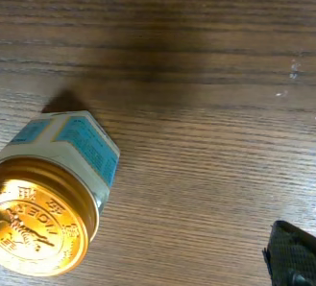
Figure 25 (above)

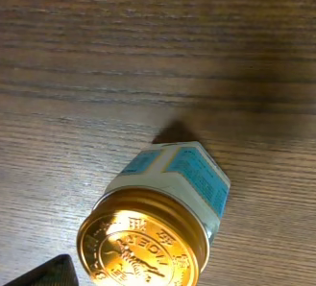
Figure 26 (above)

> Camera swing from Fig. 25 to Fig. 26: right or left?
left
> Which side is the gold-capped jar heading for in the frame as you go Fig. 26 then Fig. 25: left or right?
left
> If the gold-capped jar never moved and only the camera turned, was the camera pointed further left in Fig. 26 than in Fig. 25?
yes
